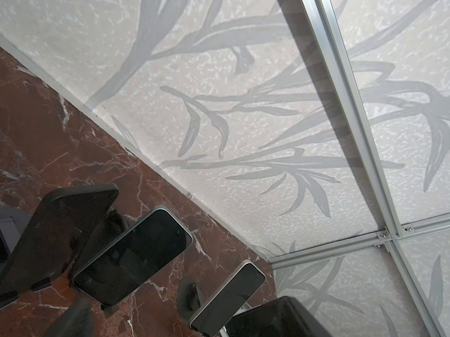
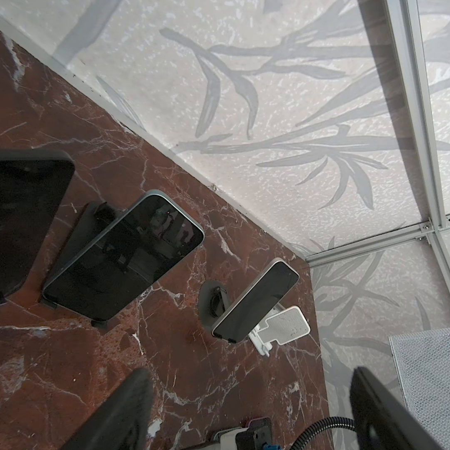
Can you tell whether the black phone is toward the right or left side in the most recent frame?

Left.

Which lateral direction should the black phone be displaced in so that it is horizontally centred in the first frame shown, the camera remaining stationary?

Right.

